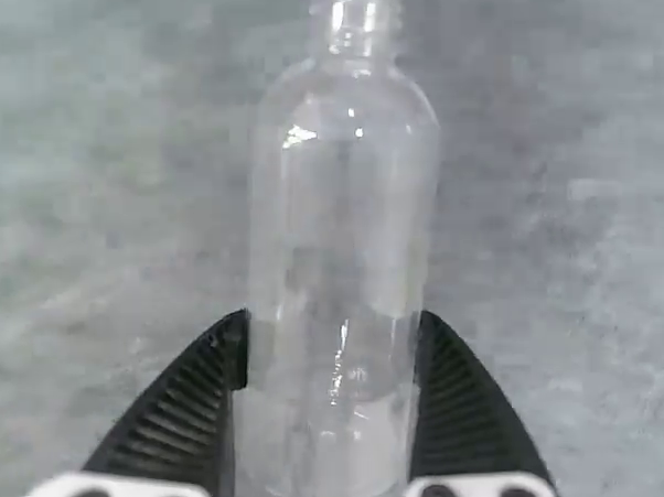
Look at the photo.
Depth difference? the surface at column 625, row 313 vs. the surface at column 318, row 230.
25 millimeters.
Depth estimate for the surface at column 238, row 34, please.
130 millimeters from the camera.
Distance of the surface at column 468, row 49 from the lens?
132 millimeters or so.
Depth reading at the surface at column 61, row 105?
Roughly 131 millimeters from the viewpoint.
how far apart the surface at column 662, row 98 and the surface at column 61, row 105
163 millimeters or so.
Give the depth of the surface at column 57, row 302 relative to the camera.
Somewhere near 137 millimeters.
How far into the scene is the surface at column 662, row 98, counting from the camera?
The surface at column 662, row 98 sits about 137 millimeters away.
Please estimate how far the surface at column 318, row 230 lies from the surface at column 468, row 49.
About 63 millimeters.
